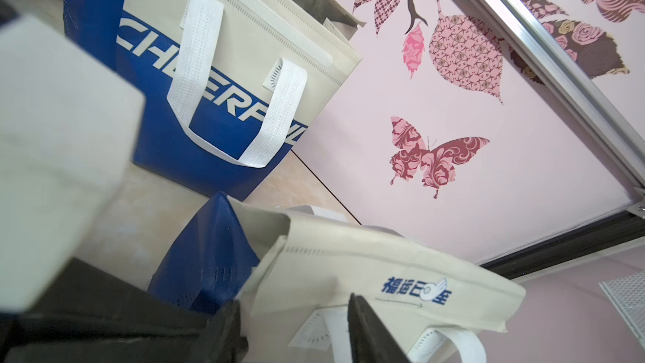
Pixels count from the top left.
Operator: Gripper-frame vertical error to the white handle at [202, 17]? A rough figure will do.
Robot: up: 4 inches
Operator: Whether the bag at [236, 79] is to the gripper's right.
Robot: no
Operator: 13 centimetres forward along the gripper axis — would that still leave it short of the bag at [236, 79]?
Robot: yes
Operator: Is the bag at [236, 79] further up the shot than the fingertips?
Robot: yes
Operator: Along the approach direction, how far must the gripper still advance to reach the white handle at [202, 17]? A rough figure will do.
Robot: 7 inches
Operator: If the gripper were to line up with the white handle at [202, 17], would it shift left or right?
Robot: left
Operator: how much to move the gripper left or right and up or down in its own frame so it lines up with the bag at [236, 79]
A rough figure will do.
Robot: left: 2 inches and up: 2 inches
